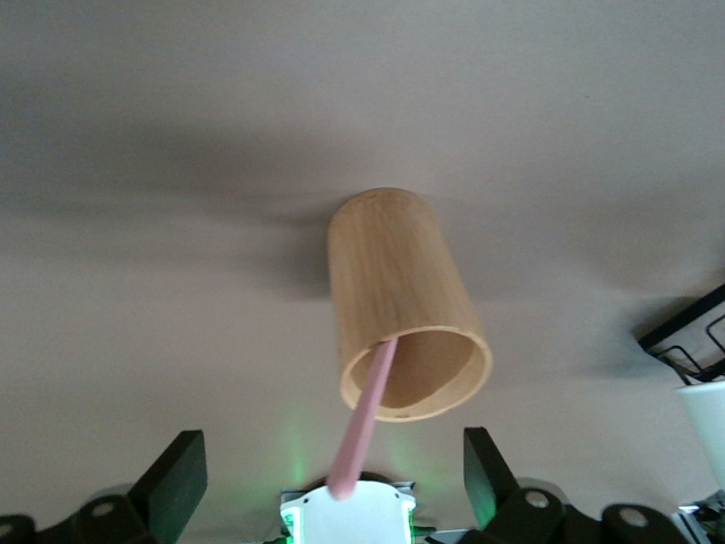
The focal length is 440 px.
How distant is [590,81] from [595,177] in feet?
0.23

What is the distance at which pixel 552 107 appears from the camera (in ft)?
0.88

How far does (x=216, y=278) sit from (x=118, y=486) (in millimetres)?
384

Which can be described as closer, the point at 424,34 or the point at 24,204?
the point at 424,34

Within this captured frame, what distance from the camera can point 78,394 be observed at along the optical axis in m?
0.41

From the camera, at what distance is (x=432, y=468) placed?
0.59 m

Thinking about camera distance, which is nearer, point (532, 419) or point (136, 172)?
point (136, 172)

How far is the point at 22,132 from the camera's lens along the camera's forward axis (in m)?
0.24

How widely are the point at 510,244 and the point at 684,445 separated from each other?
531 millimetres

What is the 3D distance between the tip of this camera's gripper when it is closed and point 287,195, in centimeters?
17.3

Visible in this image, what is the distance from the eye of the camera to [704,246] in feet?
1.19

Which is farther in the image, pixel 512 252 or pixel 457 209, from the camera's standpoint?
pixel 512 252

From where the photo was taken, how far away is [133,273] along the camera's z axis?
12.56 inches

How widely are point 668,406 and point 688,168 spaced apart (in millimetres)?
368

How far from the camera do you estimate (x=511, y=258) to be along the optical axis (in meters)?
0.35

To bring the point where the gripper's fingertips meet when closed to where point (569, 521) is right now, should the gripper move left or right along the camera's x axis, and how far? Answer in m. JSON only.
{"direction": "right", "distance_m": 0.057}

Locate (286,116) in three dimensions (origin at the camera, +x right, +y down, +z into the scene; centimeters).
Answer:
(-4.6, -9.2, 25.5)

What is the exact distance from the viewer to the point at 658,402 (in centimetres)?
53.5

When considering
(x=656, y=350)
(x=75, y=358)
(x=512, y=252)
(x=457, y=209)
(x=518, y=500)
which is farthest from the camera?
(x=656, y=350)

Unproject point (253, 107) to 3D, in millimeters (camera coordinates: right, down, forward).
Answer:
(-64, -95, 249)

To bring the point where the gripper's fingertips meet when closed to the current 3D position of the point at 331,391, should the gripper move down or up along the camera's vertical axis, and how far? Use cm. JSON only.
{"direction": "down", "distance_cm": 6.0}

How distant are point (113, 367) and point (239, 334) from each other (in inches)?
4.74

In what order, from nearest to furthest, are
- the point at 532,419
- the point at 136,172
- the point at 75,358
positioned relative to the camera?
the point at 136,172
the point at 75,358
the point at 532,419

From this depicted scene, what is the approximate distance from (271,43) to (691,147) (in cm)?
28.3

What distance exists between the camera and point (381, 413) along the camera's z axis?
25.2 centimetres

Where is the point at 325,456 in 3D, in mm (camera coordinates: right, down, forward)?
(-49, 224, 536)

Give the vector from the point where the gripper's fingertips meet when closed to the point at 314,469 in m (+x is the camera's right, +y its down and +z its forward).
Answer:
(-0.054, 0.190, 0.393)
